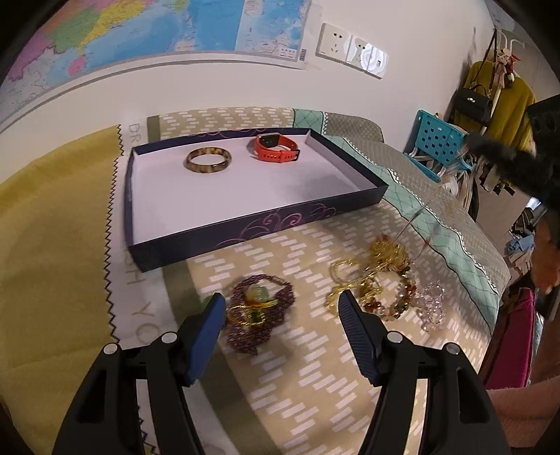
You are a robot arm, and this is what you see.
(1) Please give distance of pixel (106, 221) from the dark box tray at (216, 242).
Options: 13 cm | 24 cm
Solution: 13 cm
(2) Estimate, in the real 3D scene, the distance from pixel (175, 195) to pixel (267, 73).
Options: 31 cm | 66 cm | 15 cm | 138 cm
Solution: 31 cm
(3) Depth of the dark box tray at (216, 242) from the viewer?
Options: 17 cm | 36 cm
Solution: 17 cm
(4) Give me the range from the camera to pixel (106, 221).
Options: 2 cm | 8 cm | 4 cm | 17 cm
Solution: 17 cm
